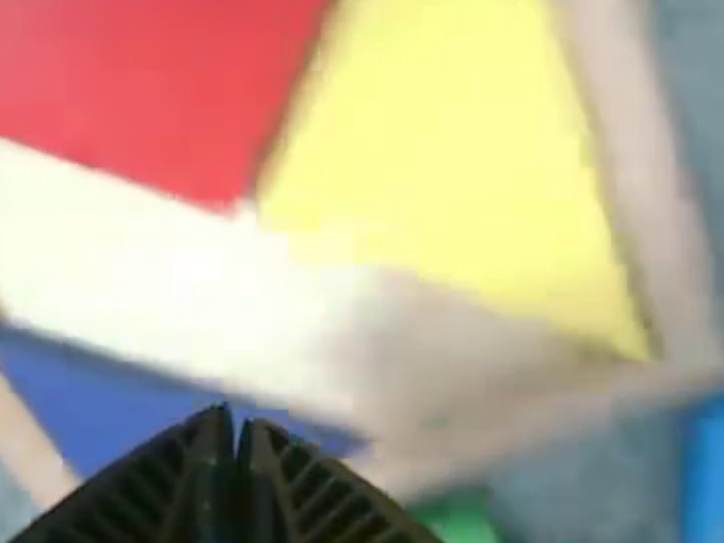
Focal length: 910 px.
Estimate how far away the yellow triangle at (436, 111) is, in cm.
14.0
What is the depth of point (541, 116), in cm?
14.2
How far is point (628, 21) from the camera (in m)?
0.138
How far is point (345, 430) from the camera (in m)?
0.169
